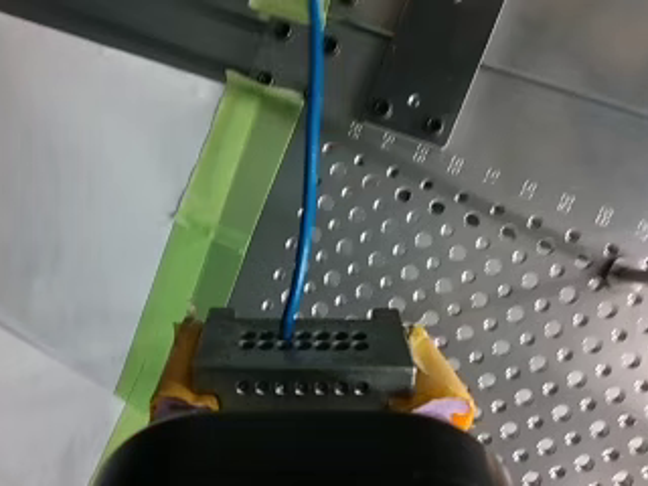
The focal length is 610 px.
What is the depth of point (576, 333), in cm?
32.2
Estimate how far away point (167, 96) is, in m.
0.380
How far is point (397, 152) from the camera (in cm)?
34.4
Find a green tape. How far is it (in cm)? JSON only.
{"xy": [258, 114], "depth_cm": 36.4}
